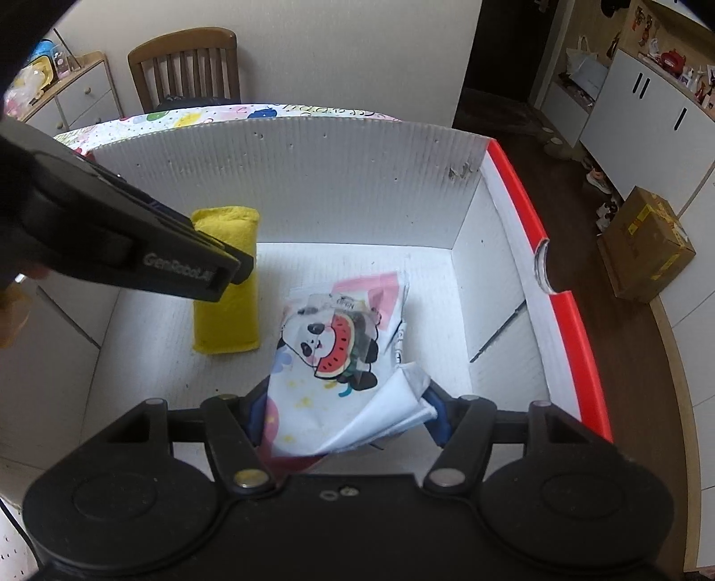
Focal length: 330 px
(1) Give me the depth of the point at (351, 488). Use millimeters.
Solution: 55
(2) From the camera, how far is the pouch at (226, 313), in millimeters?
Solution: 202
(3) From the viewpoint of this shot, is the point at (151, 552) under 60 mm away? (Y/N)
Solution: Y
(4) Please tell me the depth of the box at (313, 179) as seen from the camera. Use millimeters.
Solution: 210
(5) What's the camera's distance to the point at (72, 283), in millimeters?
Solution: 165
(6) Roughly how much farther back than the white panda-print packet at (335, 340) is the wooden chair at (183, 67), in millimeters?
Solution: 687
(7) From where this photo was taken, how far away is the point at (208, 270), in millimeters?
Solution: 116
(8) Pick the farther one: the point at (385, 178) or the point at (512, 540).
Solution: point at (385, 178)
